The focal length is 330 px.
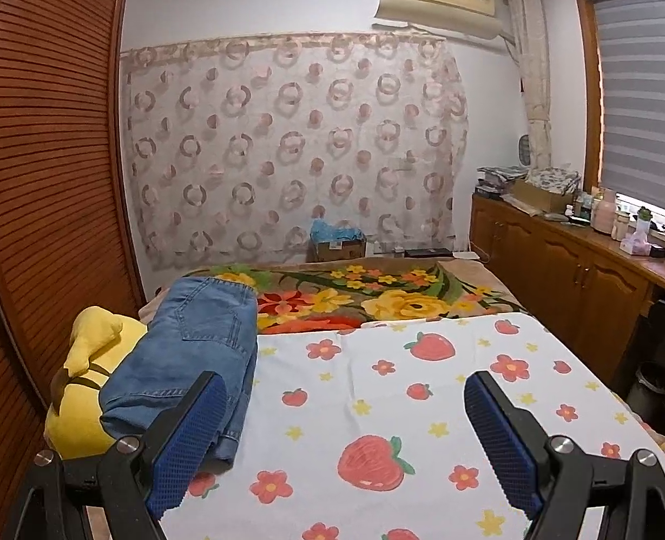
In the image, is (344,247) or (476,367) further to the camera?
(344,247)

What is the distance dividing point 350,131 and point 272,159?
53.9 cm

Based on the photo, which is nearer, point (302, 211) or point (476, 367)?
point (476, 367)

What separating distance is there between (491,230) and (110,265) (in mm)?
2205

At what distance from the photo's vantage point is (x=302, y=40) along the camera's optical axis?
72.84 inches

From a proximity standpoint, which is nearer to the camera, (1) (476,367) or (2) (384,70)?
(1) (476,367)

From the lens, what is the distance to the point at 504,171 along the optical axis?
6.825 feet

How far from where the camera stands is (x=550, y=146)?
1.878 m

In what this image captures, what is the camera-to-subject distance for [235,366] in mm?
396

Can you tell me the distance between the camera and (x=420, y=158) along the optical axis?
2.186m

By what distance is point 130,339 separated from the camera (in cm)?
64.7

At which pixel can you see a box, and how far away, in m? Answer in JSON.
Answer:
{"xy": [337, 248], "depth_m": 2.116}

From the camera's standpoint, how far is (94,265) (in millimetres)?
910

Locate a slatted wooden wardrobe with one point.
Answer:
(28, 198)

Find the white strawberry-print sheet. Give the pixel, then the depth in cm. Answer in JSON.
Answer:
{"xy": [380, 446], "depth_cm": 33.6}

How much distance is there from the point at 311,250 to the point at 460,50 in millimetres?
1895

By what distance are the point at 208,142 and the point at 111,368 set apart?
1800mm

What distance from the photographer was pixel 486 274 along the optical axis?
1.474 m

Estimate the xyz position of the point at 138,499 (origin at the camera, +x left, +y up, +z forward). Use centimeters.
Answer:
(4.4, -4.9, 5.1)

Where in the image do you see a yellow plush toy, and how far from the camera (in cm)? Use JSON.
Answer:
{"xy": [83, 387], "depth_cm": 46.7}

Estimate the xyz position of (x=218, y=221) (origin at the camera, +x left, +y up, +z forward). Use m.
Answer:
(0.770, 0.336, 2.164)

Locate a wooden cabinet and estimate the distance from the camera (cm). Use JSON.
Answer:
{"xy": [570, 262], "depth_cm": 136.0}

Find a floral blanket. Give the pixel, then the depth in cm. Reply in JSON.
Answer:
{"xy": [396, 295], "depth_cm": 121.7}
